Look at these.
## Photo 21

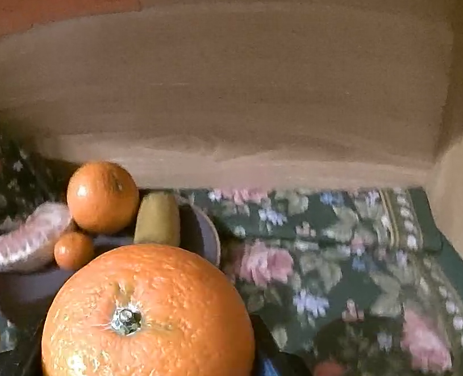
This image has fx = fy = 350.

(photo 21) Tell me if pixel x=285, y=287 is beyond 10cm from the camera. yes
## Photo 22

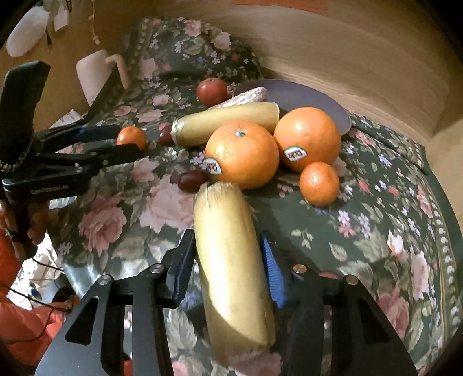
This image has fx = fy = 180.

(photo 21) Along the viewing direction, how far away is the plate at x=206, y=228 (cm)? I'd estimate 29.7cm.
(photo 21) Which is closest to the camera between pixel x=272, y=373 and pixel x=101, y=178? The nearer one is pixel x=272, y=373.
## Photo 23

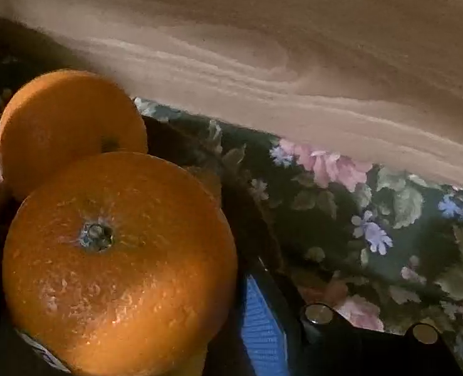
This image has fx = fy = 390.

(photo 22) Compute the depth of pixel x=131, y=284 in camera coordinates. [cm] Roughly 6.5cm from the viewpoint.
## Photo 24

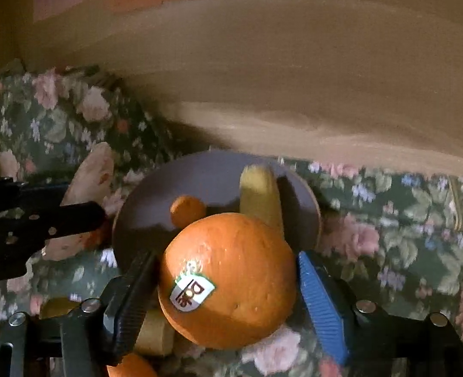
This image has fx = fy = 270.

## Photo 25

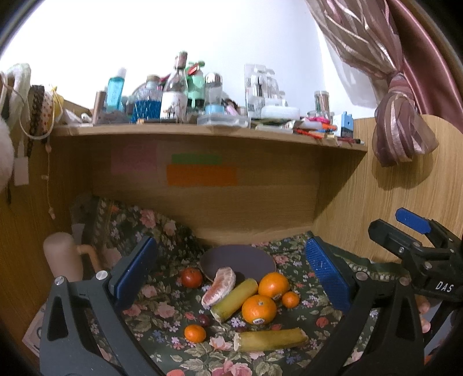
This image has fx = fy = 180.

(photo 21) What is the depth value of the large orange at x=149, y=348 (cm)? Estimated at 7.5cm.
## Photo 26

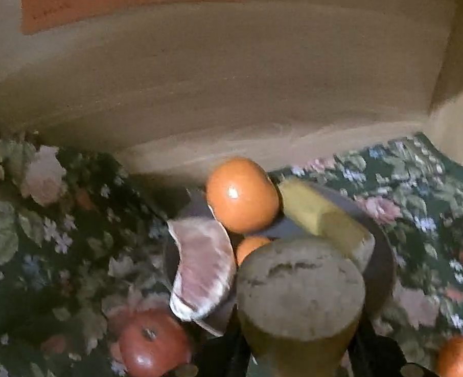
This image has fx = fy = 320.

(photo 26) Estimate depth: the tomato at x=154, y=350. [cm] I'd say 16.2cm.
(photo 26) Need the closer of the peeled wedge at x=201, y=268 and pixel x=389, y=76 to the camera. That's the peeled wedge at x=201, y=268.
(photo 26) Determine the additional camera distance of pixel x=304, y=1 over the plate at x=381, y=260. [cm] My estimate is 3.7cm.
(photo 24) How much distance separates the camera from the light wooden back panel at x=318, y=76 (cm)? Roughly 25.7cm from the viewpoint.
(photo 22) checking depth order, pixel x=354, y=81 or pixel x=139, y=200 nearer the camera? That would be pixel x=139, y=200.
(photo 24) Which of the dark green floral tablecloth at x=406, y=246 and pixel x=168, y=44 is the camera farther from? My answer is pixel x=168, y=44.
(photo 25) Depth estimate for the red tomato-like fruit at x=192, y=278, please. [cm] That's 33.4cm.
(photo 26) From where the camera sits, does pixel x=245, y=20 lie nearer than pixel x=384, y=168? yes
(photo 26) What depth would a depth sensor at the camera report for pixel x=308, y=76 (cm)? Somewhere near 33.0cm.
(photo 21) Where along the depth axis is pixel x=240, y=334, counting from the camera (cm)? I'd estimate 8.8cm.
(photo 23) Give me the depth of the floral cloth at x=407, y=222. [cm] Estimated at 21.6cm.
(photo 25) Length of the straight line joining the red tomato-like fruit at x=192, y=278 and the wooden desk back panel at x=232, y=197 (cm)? Roughly 27.3cm.
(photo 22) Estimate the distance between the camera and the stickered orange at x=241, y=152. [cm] About 12.5cm.
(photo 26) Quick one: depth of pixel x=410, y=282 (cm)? That's 23.2cm.
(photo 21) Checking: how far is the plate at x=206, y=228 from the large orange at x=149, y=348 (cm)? Roughly 22.2cm in a straight line.
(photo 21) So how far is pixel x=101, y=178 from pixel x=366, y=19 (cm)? Somewhere around 28.5cm.
